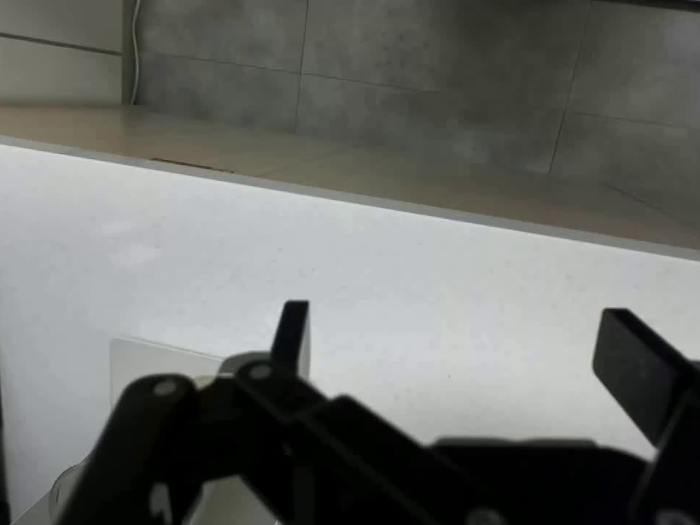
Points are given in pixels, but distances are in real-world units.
The spot at pixel (351, 121) and the spot at pixel (130, 55) sit about 21.8in from each other.
Looking through the camera, the spot at pixel (289, 447) is about 3.8in away.
Measured from the camera, the farther of the spot at pixel (351, 121) and the spot at pixel (8, 214) is the spot at pixel (351, 121).
